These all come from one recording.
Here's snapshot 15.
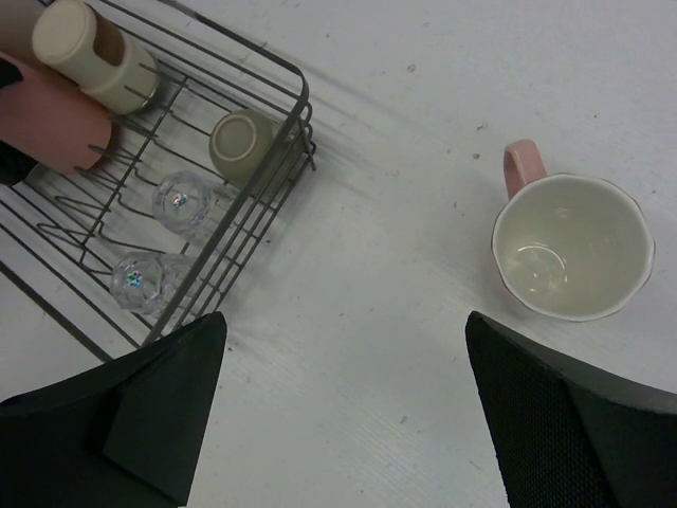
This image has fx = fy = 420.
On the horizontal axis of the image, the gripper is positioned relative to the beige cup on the left.
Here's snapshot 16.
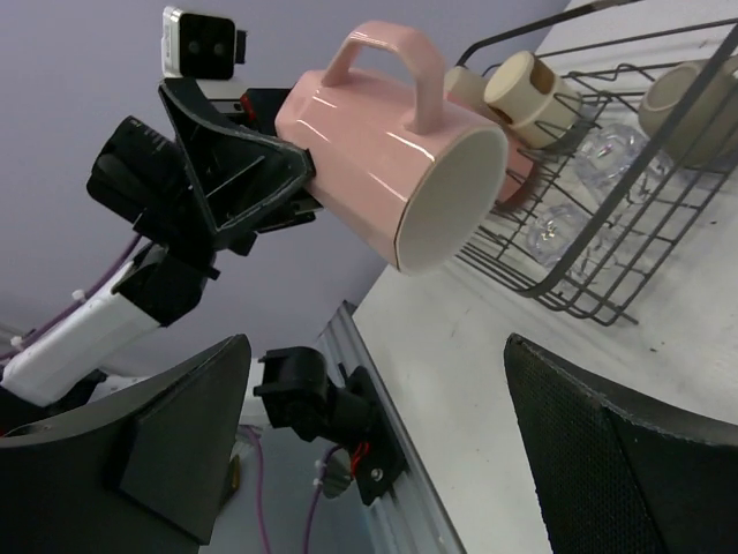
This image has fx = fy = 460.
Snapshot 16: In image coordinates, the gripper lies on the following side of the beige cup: left.
